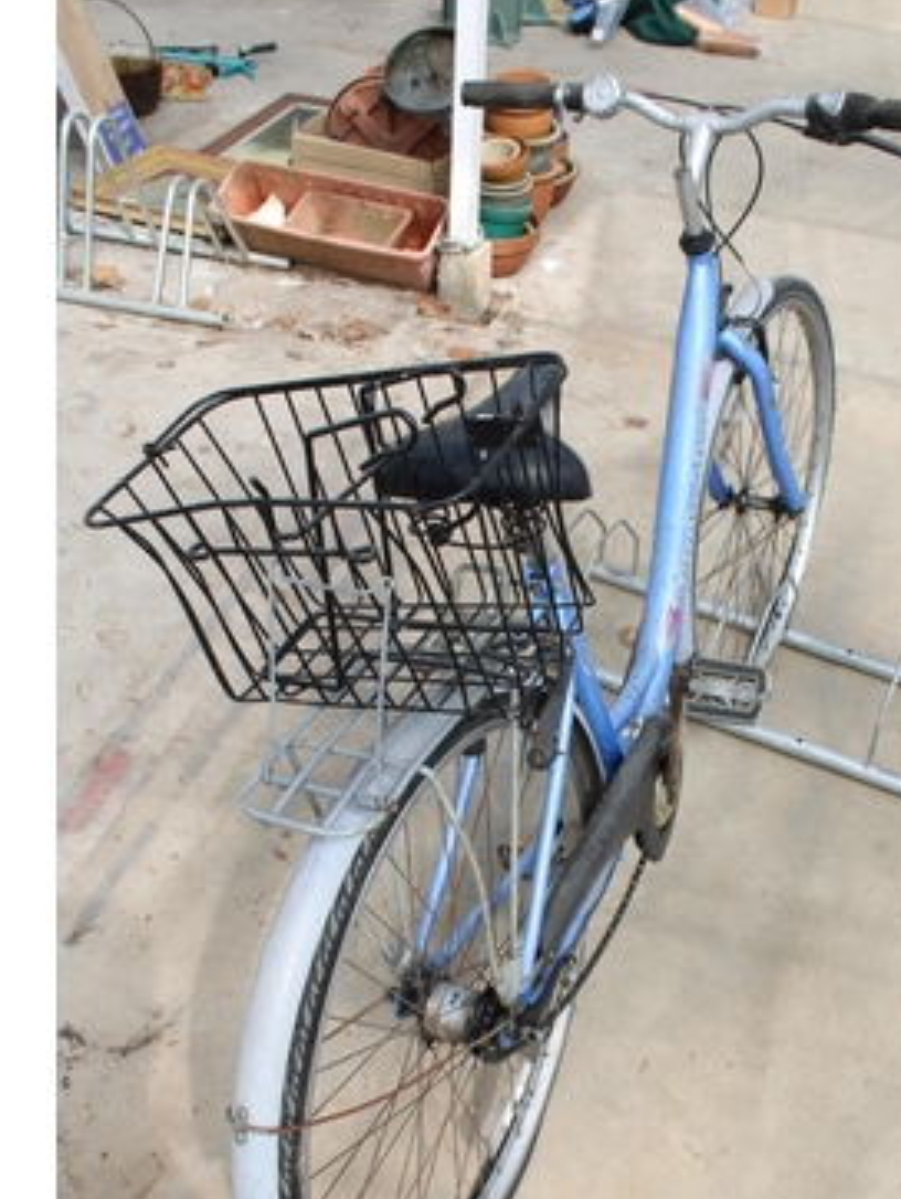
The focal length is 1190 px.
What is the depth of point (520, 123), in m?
4.16
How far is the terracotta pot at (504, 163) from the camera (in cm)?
397.5
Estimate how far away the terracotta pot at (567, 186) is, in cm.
444.9
